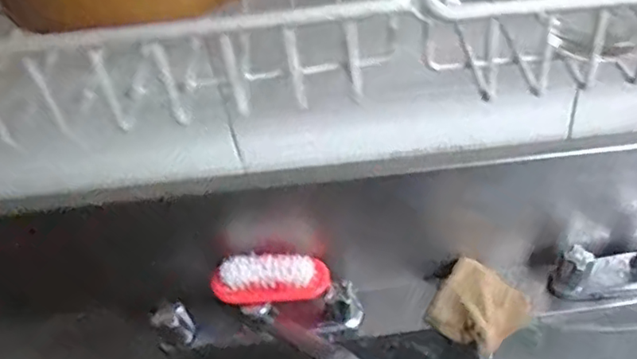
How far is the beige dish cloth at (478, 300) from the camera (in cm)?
78.3
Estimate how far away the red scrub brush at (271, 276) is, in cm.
73.8
